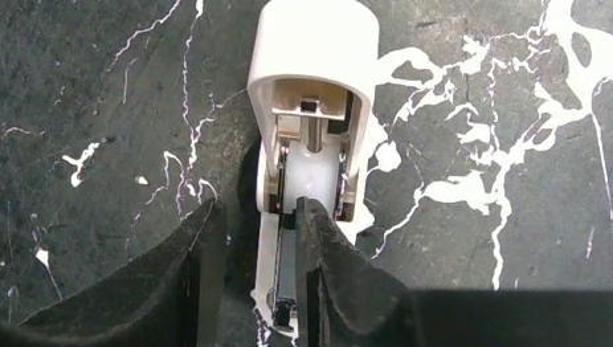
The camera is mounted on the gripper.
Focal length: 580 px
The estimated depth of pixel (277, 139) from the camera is 6 inches.
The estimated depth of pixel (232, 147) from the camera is 7 inches.
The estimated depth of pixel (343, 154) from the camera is 6 inches.
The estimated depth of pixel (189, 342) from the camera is 4 inches.
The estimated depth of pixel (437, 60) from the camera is 6 inches.
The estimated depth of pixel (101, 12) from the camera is 6 inches.
